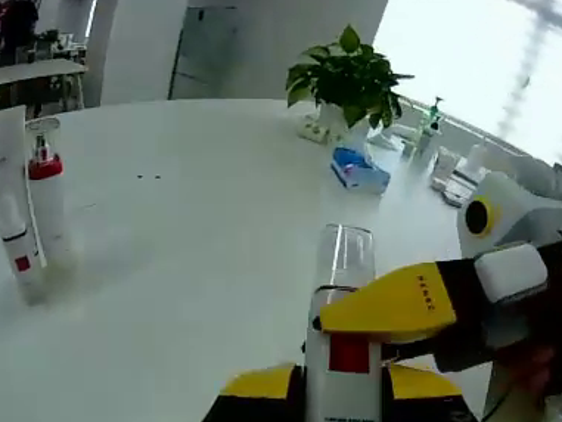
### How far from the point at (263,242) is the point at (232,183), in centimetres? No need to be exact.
18

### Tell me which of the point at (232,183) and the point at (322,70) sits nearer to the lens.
point at (232,183)

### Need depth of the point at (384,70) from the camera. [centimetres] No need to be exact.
85

